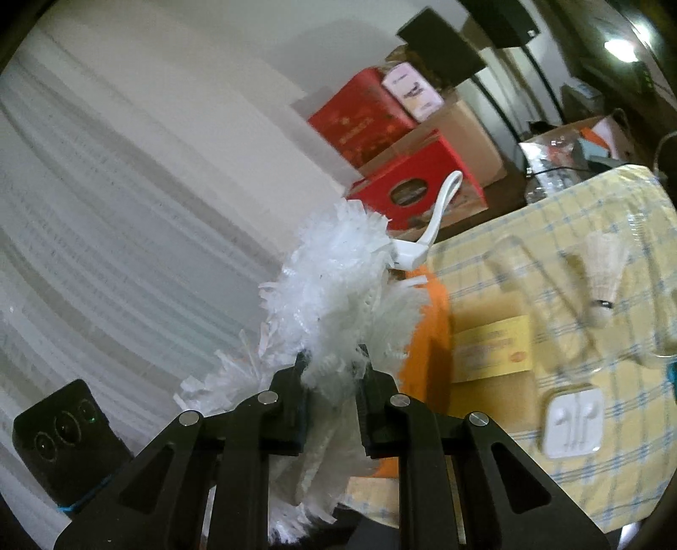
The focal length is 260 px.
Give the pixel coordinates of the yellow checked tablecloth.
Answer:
[571, 321]

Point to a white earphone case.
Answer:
[571, 422]

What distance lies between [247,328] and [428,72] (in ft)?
2.786

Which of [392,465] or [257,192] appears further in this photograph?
[257,192]

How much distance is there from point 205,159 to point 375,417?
531 millimetres

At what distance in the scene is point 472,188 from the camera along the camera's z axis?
0.563m

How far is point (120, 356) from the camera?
15.62 inches

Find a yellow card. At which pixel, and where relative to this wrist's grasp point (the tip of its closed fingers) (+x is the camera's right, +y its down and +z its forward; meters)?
(491, 350), offset (0.134, 0.023, 0.056)

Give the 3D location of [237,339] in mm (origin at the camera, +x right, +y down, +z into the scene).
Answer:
(-212, 133, 548)

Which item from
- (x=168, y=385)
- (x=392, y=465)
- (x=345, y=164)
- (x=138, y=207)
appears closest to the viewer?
(x=392, y=465)

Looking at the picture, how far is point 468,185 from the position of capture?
0.562 meters

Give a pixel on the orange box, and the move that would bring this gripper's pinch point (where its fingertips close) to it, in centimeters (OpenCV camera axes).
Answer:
(428, 321), offset (10.2, 0.7, 13.2)

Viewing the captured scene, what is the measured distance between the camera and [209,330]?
0.516 m

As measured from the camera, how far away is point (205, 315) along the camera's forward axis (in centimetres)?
50.6

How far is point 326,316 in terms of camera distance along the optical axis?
4.21 inches

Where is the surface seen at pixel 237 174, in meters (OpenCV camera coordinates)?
(-0.190, -0.216, 0.472)

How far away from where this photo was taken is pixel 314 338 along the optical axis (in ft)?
0.340

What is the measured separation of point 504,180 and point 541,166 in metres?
0.158

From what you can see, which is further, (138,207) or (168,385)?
(168,385)

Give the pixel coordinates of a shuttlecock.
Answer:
(604,274)

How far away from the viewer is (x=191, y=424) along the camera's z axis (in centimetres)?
6.2

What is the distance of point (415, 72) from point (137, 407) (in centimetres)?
104.1
